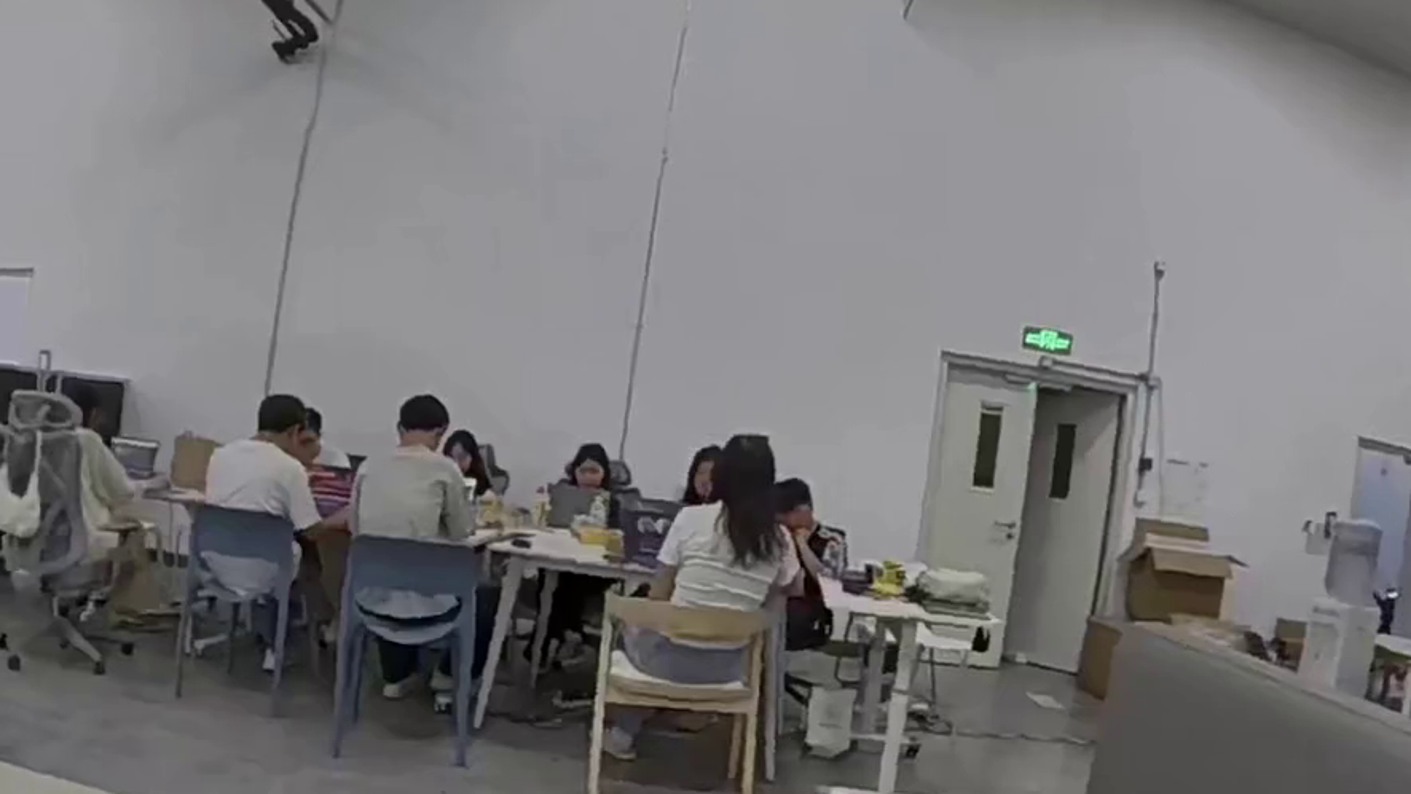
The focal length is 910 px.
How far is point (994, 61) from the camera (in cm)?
593.0
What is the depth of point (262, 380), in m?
5.766
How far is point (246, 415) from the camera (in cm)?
577.8
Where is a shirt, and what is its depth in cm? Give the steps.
Pixel: (708, 579)
Endpoints: (663, 539), (783, 587)
Apparent size = sqrt((783 - 663)**2 + (587 - 539)**2) = 129 px
Real size ~ 41.9 cm
Distance from the camera = focal length * real size / apparent size = 910 * 41.9 / 129 = 295.6 cm
